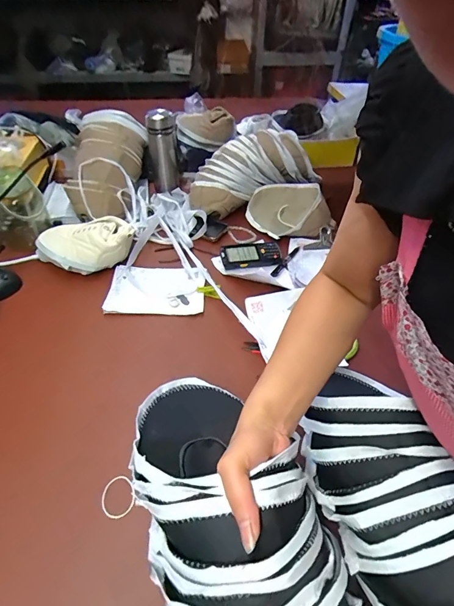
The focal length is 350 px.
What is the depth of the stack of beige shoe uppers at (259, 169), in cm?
99.1
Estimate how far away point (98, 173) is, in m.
0.919
